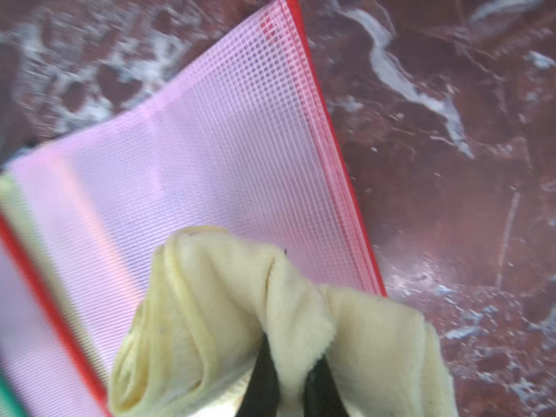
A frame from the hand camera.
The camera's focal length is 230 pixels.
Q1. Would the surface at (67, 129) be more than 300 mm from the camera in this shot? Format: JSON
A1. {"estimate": false}

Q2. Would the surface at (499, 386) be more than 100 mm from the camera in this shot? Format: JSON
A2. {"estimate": true}

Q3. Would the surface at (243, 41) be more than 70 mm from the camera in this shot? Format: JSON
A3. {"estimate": true}

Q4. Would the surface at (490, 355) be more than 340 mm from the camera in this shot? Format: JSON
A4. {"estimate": false}

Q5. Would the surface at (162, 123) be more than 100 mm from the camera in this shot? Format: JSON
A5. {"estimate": true}

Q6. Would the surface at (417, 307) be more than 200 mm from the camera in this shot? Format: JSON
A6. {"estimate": false}

